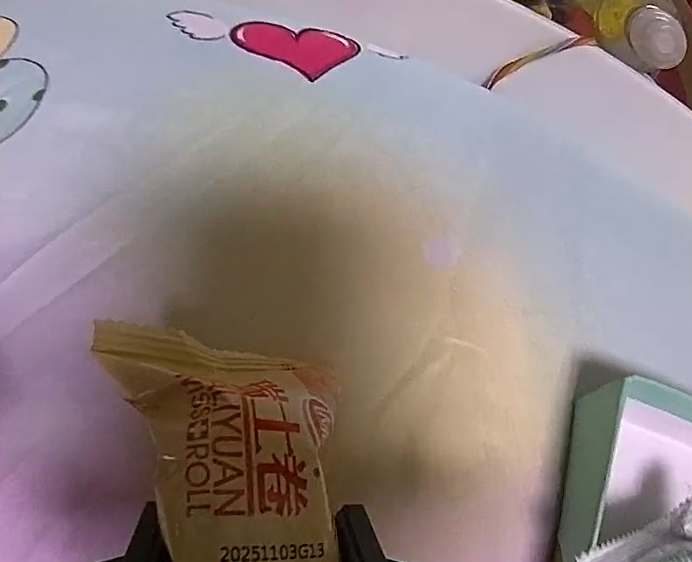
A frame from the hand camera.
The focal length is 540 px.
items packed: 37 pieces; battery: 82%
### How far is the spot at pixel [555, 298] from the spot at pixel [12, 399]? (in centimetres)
Measured point to point, the spot at pixel [555, 298] and the spot at pixel [12, 399] are 19.3 cm apart.

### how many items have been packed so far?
37 pieces have been packed so far.

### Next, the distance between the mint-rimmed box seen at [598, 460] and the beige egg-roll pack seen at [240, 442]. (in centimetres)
The mint-rimmed box seen at [598, 460] and the beige egg-roll pack seen at [240, 442] sit about 11.6 cm from each other.

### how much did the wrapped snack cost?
can't tell from the photo

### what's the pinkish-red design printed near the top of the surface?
a heart with wings

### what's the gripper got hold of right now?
it's holding a small wrapped snack in a beige packet with red writing.

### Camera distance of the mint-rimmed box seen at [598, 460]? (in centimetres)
From the lens, the mint-rimmed box seen at [598, 460] is about 14.9 cm away.

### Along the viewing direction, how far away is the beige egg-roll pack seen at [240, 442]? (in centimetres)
The distance from the camera to the beige egg-roll pack seen at [240, 442] is 9.5 cm.

